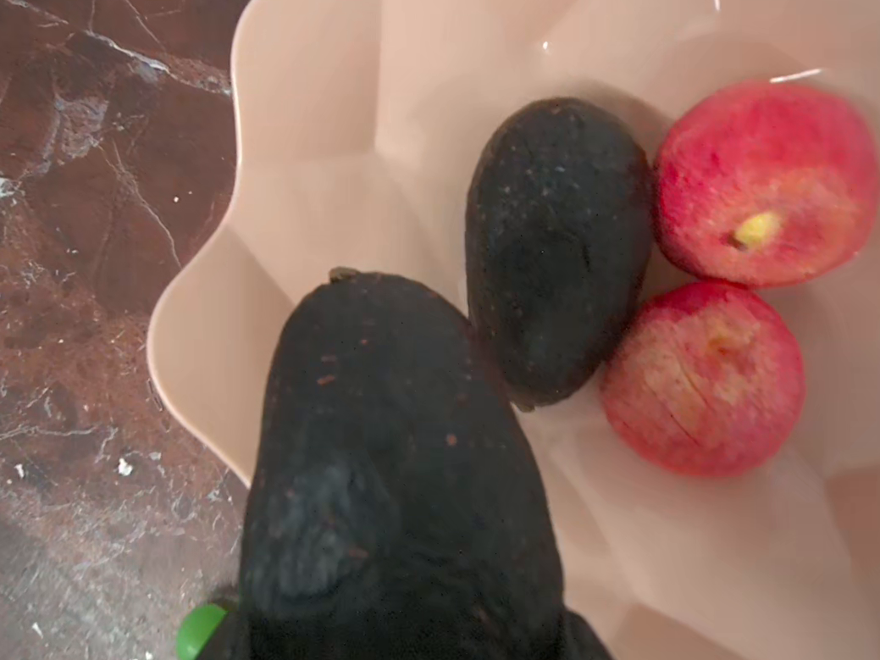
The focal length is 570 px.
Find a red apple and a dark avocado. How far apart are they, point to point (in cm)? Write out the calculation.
Red apple: pixel (769, 159), depth ≈ 14.7 cm
Dark avocado: pixel (561, 197), depth ≈ 16.4 cm
Gap across the image ≈ 4.9 cm
Depth gap = 16.4 - 14.7 = 1.7 cm
Total distance = sqrt(gap across the image^2 + depth gap^2) = sqrt(4.9^2 + 1.7^2) = 5.2 cm
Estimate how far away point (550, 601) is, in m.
0.08
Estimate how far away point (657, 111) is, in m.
0.20
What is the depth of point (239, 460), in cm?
16.6
